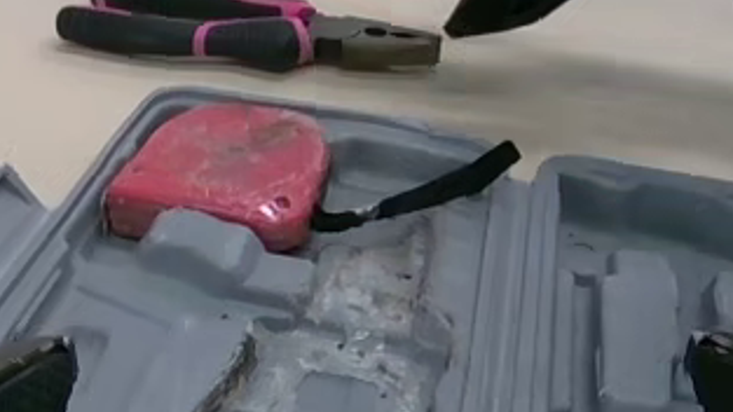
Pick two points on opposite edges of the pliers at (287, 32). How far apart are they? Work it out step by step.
Actual size ≈ 15.1 cm
Endpoints: (65, 7), (440, 50)
Size in the image = √((440 - 65)² + (50 - 7)²) = 377 px
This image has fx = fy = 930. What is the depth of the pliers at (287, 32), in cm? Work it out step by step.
Distance from the camera = focal length · actual size / size in the image = 930 · 15.1 / 377 = 37.2 cm
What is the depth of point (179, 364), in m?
0.22
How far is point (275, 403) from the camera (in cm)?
22.3
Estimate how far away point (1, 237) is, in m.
0.24
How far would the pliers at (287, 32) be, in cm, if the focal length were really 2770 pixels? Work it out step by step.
Distance from the camera = focal length · actual size / size in the image = 2770 · 15.1 / 377 = 110.9 cm
